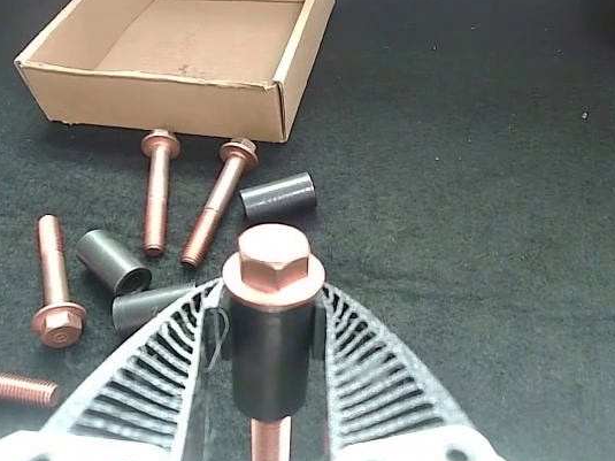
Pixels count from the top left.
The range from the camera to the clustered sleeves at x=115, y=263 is 9.2 inches.
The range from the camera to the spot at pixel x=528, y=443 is 7.6 inches.
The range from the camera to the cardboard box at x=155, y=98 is 11.1 inches.
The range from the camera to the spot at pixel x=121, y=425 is 3.3 inches.
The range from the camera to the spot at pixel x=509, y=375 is 8.2 inches.
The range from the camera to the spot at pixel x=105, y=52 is 14.3 inches.
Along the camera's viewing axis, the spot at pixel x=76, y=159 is 11.9 inches out.
